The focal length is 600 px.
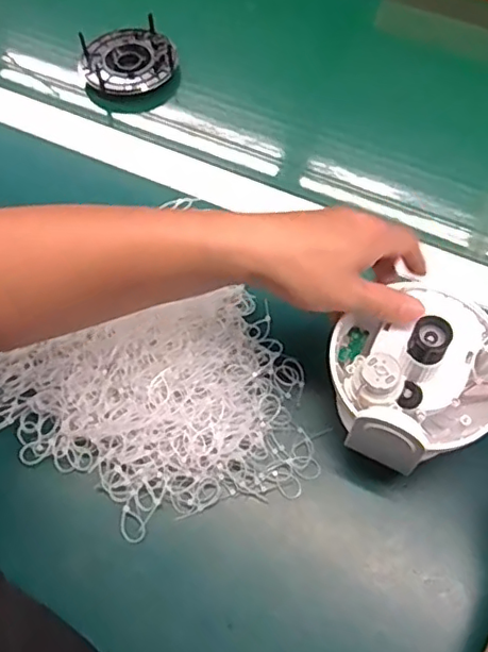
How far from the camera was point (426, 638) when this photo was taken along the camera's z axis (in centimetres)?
38.7

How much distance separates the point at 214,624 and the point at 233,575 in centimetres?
3.1

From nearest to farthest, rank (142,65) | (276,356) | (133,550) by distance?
(133,550) < (276,356) < (142,65)

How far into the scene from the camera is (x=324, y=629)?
0.397m

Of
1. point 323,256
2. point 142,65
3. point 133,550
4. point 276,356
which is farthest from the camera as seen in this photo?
point 142,65

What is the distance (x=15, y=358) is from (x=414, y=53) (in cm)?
66.4

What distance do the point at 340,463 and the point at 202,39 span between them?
65.5 centimetres

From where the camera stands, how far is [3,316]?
1.193ft

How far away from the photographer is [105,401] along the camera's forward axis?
0.442 metres

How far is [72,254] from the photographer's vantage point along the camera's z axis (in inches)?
13.80

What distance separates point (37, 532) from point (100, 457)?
0.063 metres

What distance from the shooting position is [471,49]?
2.533 feet

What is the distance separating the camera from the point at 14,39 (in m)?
0.738

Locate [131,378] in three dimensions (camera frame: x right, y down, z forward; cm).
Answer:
(-8.2, 3.7, 44.6)

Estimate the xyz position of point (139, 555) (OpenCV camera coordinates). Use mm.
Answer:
(-69, 153, 418)

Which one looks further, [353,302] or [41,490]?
[41,490]

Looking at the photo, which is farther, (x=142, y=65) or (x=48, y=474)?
(x=142, y=65)

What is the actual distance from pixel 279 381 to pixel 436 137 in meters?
0.592

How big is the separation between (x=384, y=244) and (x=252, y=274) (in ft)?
0.303

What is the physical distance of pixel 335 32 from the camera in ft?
2.662

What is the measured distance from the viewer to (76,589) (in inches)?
16.20

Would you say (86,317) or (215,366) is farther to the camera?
(215,366)

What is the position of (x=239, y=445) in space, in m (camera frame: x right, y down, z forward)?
(-0.003, 0.084, 0.436)
